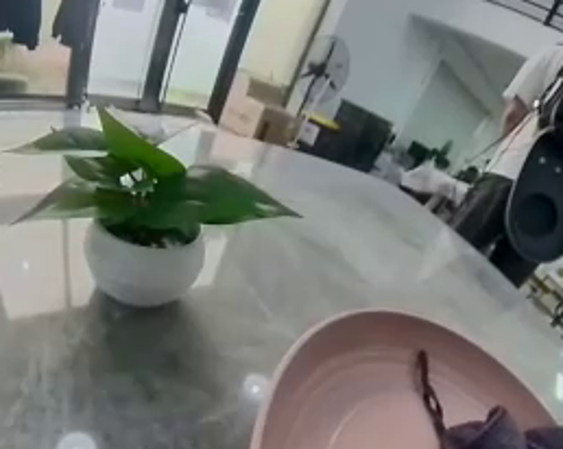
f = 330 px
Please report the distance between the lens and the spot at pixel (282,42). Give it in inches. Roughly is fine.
Maybe 159 inches.

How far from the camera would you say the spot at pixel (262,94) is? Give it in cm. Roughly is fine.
387 centimeters or so.

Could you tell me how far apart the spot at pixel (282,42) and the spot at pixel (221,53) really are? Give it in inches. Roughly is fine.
It's about 30 inches.

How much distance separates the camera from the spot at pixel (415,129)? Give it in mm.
Somewhere near 5917 millimeters.

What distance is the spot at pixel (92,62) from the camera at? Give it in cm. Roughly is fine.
299 centimeters from the camera.

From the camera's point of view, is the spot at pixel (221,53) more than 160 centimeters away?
yes

